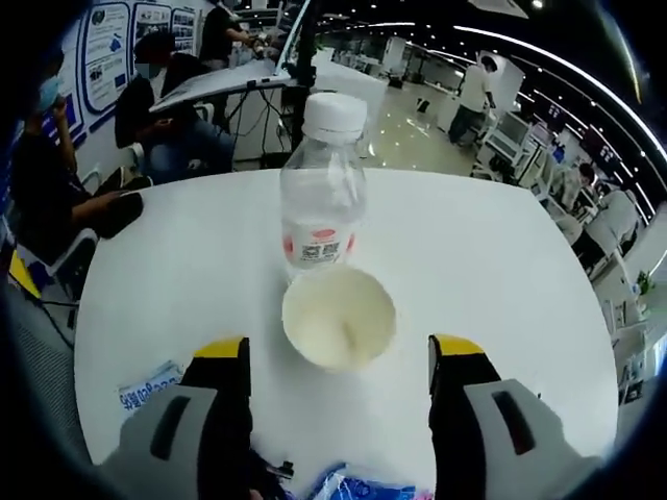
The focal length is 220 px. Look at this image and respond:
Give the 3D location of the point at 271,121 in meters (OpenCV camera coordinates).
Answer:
(-0.477, -0.910, 1.382)

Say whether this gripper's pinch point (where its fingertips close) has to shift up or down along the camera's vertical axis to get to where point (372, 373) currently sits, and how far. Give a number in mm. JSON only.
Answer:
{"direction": "down", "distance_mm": 59}

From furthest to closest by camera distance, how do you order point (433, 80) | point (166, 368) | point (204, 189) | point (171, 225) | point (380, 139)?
point (433, 80), point (380, 139), point (204, 189), point (171, 225), point (166, 368)

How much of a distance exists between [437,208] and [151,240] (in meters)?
0.43

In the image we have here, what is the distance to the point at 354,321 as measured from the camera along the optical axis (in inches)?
5.00

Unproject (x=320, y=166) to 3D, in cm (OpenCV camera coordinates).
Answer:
(-0.9, -4.2, 11.2)

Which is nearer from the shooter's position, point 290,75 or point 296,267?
point 296,267

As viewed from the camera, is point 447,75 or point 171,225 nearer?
point 171,225

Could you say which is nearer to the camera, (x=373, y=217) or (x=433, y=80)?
(x=373, y=217)

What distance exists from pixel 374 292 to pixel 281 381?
4.39 inches

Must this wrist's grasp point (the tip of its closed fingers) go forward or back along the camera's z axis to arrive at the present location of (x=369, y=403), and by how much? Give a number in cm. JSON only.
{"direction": "forward", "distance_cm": 2.6}

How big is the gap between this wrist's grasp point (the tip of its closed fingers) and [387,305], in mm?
27

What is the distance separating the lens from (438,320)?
0.21 m

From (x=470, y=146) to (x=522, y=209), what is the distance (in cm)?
345.3

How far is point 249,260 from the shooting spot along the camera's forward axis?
22.5 cm

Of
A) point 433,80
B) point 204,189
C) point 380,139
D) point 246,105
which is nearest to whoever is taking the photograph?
point 204,189

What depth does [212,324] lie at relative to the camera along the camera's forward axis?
6.88 inches

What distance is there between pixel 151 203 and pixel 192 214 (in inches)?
3.81

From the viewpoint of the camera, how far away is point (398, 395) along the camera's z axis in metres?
0.16

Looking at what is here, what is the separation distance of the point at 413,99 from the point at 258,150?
4.57 m

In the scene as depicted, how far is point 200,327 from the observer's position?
0.17m

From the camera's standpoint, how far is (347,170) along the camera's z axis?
0.12m

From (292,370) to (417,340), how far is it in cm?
12.4

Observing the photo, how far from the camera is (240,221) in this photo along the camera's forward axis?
10.14 inches

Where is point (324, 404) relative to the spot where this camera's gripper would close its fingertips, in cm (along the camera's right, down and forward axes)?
(-2.1, 7.7, 2.2)

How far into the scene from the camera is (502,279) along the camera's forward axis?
268 millimetres

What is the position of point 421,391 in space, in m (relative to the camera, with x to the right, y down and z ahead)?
(0.080, 0.137, 0.164)
